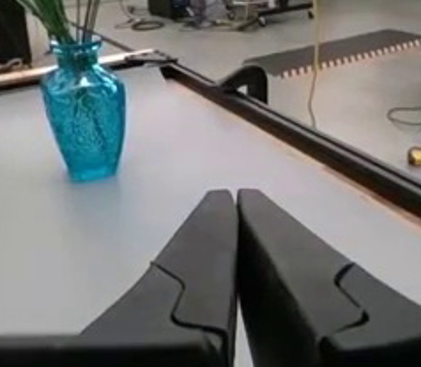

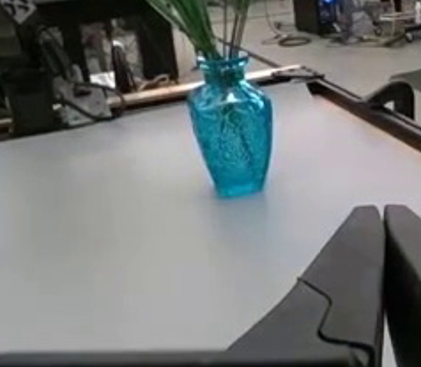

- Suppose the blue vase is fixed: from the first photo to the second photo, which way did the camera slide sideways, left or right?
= left
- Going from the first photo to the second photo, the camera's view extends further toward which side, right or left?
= left
